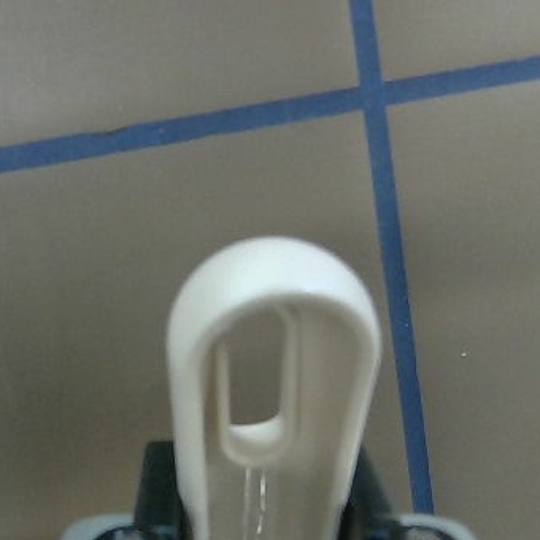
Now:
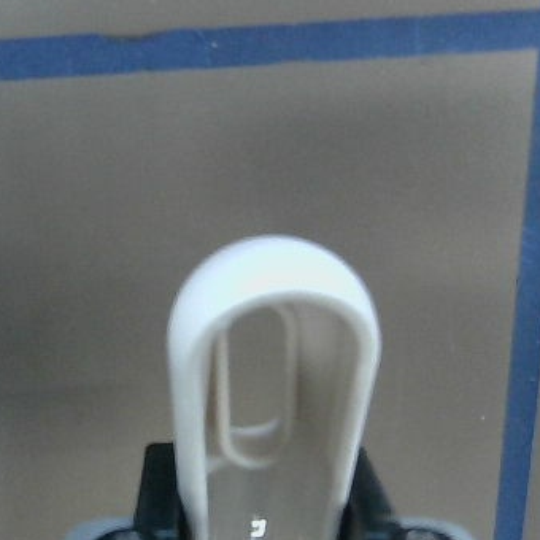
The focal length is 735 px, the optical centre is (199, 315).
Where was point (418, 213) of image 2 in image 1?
[308, 222]
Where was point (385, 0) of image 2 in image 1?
[263, 92]
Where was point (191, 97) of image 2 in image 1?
[151, 165]
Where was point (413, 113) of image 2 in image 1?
[293, 158]
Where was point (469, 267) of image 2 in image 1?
[347, 253]
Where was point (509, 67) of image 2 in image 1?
[347, 123]
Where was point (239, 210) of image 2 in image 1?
[191, 233]
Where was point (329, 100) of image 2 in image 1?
[239, 157]
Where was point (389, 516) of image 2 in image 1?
on the gripper
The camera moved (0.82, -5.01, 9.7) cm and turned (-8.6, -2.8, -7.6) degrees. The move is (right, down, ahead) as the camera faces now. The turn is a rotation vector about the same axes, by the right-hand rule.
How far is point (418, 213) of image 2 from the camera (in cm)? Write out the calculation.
Same point in image 1: (308, 222)
Lens distortion: small
With the camera's turn undone = (308, 222) rotated by (8.6, 2.8, 7.6) degrees = (368, 124)
Parallax in y = 124 − 213 = -89 px
Pixels from centre = 124 − 315 = -191 px
Depth = (focal length × move down − pixels from centre × move ahead) / parallax = (735 × (-5.01) − (-191) × 9.7) / (-89) = (-3682.35 − (-1852.7)) / (-89) = -1829.65 / (-89) = 20.6 cm
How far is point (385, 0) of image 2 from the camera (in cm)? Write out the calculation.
Same point in image 1: (263, 92)
Lens distortion: small
With the camera's turn undone = (263, 92) rotated by (8.6, 2.8, 7.6) degrees = (343, -23)
Parallax in x = 343 − 385 = -42 px
Pixels from centre = 343 − 199 = 144 px
Depth = (focal length × move right − pixels from centre × move ahead) / parallax = (735 × 0.82 − 144 × 9.7) / (-42) = (602.7 − 1396.8) / (-42) = -794.1 / (-42) = 18.9 cm
